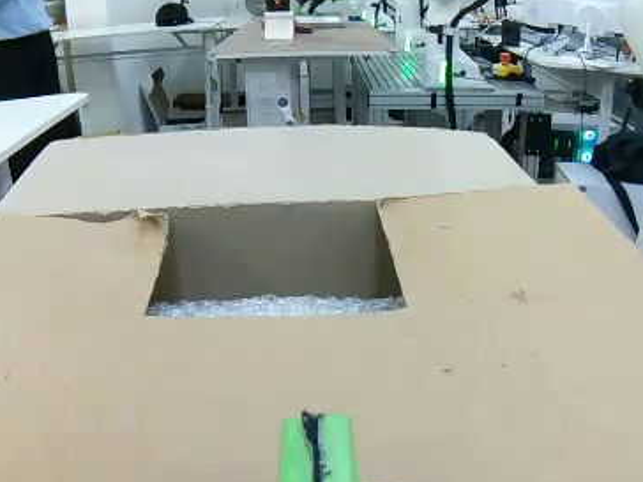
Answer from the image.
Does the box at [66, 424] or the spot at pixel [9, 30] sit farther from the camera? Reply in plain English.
For the box at [66, 424] versus the spot at pixel [9, 30], the deeper object is the spot at pixel [9, 30].
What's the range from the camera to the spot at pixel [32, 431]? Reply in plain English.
The estimated depth of the spot at pixel [32, 431] from the camera is 17.3 cm.
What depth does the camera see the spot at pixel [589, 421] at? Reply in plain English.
From where the picture was taken, the spot at pixel [589, 421] is about 17.9 cm away.
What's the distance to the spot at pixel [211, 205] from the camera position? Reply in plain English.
The camera is separated from the spot at pixel [211, 205] by 35.0 cm.
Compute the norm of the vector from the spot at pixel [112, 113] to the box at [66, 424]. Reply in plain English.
Straight-line distance, the spot at pixel [112, 113] to the box at [66, 424]: 386.2 cm.
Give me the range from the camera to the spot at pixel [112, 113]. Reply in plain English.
From the lens, the spot at pixel [112, 113] is about 374.8 cm away.
